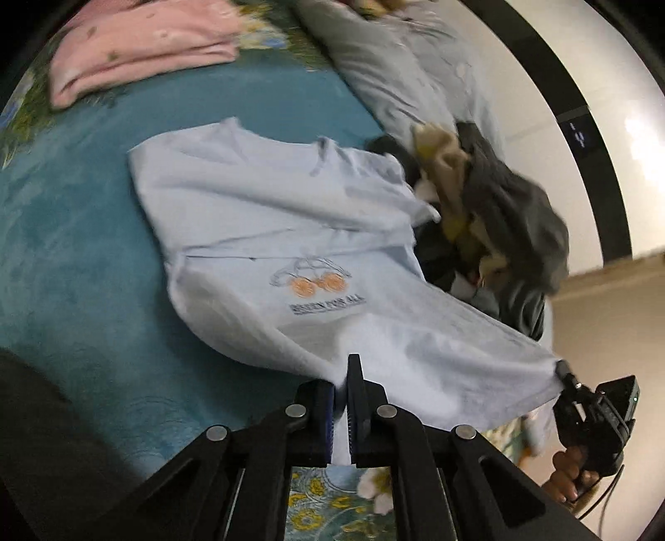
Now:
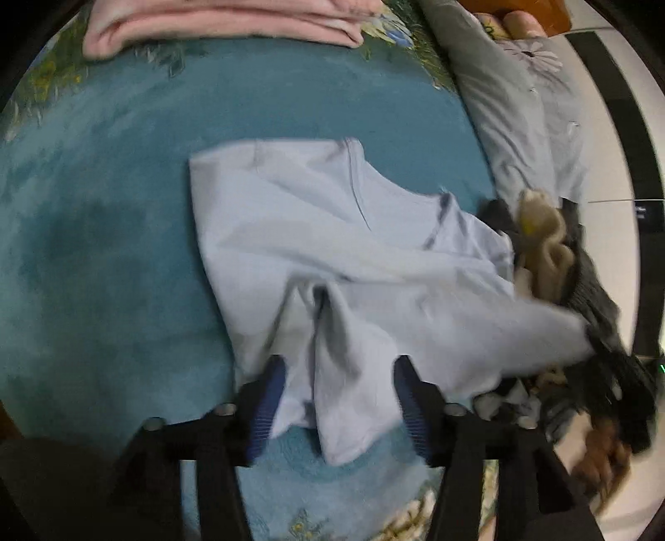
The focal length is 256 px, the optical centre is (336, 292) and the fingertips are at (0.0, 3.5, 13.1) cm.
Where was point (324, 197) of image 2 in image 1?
[216, 154]
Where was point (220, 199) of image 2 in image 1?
[146, 166]
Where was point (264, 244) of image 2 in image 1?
[175, 186]
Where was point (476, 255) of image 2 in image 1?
[363, 173]
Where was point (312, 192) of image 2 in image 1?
[206, 153]
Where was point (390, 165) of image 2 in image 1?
[275, 130]
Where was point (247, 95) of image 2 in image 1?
[160, 110]
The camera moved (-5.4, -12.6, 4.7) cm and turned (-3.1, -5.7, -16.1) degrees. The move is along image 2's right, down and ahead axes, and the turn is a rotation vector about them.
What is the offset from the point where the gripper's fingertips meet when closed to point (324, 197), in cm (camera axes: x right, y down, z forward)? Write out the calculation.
In image 1: (216, 154)
Lens distortion: too large to triangulate
Depth by eye ~ 19.0 cm
Right of the camera ~ -0.9 cm
Down from the camera ~ -7.3 cm
Offset = (right, down, depth) - fingertips = (-0.9, -7.3, 19.0) - (0.0, 3.5, 13.1) = (-0.9, -10.8, 5.9) cm
Would closing now pinch that exact spot? no
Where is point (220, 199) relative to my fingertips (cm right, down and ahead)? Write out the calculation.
In image 1: (146, 166)
Lens distortion: too large to triangulate
Depth by eye ~ 14.6 cm
Right of the camera ~ -7.5 cm
Down from the camera ~ -6.0 cm
Offset = (right, down, depth) - fingertips = (-7.5, -6.0, 14.6) - (0.0, 3.5, 13.1) = (-7.5, -9.5, 1.5) cm
Would closing now pinch that exact spot? no
